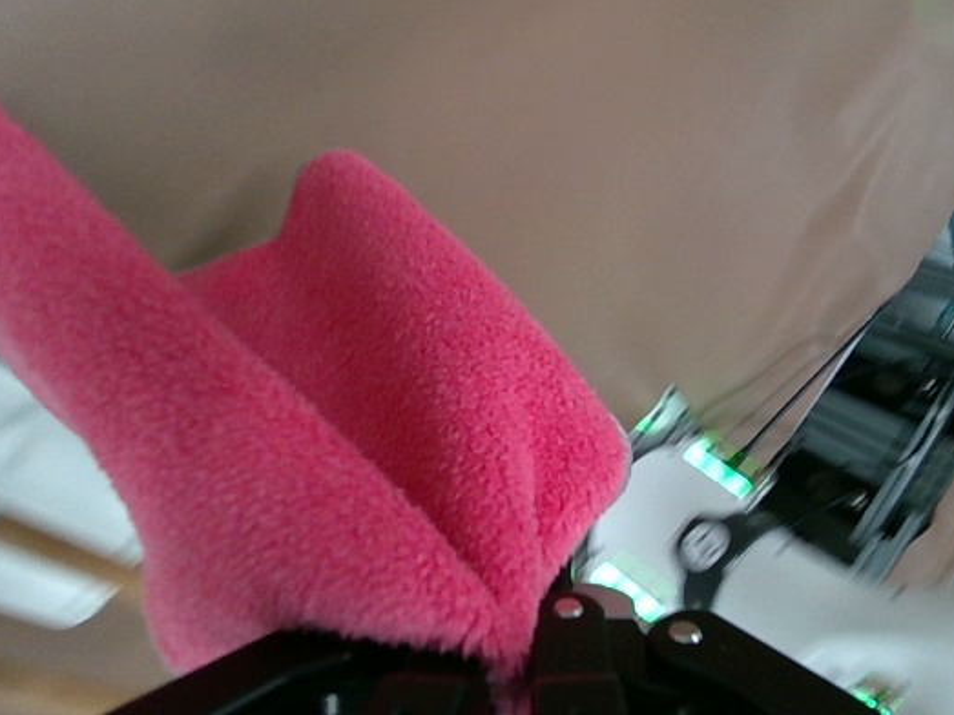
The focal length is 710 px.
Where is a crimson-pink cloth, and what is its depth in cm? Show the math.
Location: (343, 440)
Edges: (30, 385), (594, 395)
Span in pixels = √((594 − 30)² + (395 − 385)²) = 564 px
Real span ≈ 11.1 cm
Distance from the camera = focal length × real span ÷ span in pixels = 710 × 11.1 ÷ 564 = 14.0 cm
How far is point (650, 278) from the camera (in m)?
0.64
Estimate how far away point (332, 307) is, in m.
0.17
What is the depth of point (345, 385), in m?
0.15
